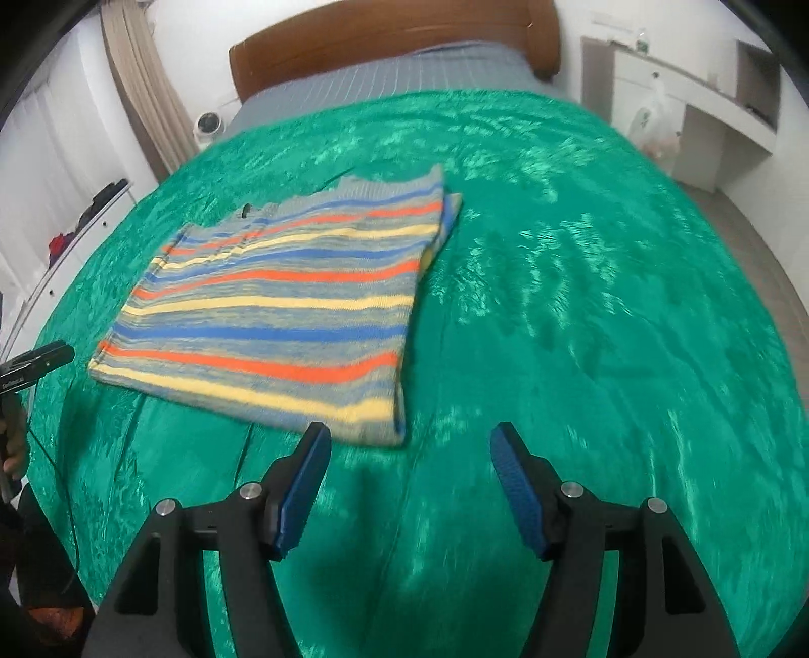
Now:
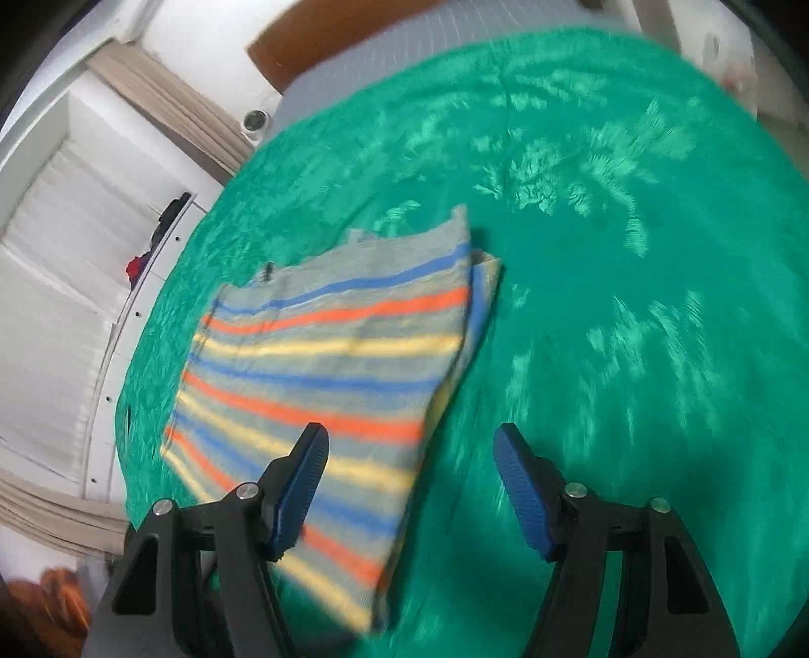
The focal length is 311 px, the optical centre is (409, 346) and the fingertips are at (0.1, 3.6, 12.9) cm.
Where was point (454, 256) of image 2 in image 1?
[433, 188]
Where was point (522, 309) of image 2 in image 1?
[477, 220]
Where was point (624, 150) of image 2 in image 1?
[544, 159]
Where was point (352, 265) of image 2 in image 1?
[347, 193]
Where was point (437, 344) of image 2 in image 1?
[421, 228]
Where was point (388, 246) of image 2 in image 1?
[375, 186]
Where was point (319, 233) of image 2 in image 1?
[298, 189]
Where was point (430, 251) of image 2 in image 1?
[412, 188]
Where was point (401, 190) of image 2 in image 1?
[376, 167]
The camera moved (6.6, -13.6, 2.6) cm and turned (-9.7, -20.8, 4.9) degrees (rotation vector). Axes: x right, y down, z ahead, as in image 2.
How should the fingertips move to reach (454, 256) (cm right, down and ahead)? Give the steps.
Match in image 1: (433, 188)
Lens distortion: too large to triangulate
Estimated depth ≈ 18.7 cm
Right of the camera ≈ 2.8 cm
Down from the camera ≈ -5.6 cm
From the fingertips = (right, down, depth) - fingertips = (2.8, -5.6, 18.7) - (0.1, 3.6, 12.9) = (2.7, -9.2, 5.8) cm
Between the fingers? no
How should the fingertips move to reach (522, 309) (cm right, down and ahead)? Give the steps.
Match in image 1: (477, 220)
Lens distortion: too large to triangulate
Estimated depth ≈ 16.6 cm
Right of the camera ≈ 6.4 cm
Down from the camera ≈ -2.1 cm
From the fingertips = (right, down, depth) - fingertips = (6.4, -2.1, 16.6) - (0.1, 3.6, 12.9) = (6.3, -5.7, 3.7) cm
Between the fingers? no
